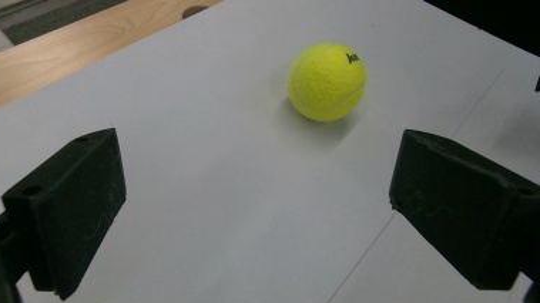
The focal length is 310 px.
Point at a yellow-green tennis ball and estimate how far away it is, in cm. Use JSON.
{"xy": [326, 76], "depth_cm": 24.3}
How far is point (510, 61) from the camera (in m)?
0.377
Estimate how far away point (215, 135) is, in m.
0.271
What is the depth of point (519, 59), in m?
0.383
